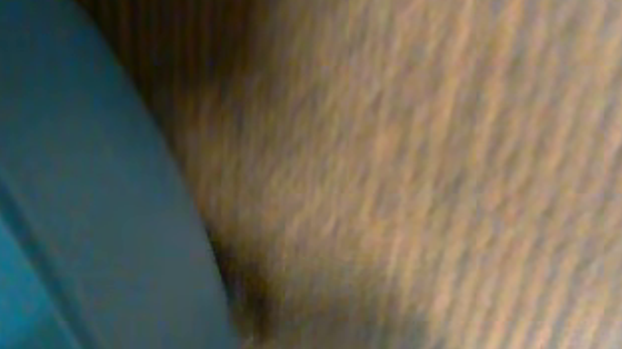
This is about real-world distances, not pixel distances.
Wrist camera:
[request] What's the as-the-crow-flies distance from pixel column 531, row 218 to pixel column 280, row 134?
[reply] 3.2 centimetres
[request] How far off is pixel column 361, row 4 from whoever took this picture?
[reply] 7.7 centimetres
[request] How far from the camera would you say pixel column 595, row 322 is?
[reply] 8.6 centimetres
[request] How far away does pixel column 531, row 218 sit from the point where this was shot?
[reply] 8.2 centimetres
[request] Camera-to-pixel column 597, row 238 range?
[reply] 8.1 centimetres
[request] How much distance separates the camera from pixel column 280, row 134?
[reply] 8.7 centimetres
[request] So is pixel column 174, row 40 further from the camera than 6 centimetres, would you say? Reply YES or NO.
[reply] YES
[request] Could you tell me how far apart pixel column 595, row 322 and pixel column 174, row 40 really are?
[reply] 6.4 centimetres
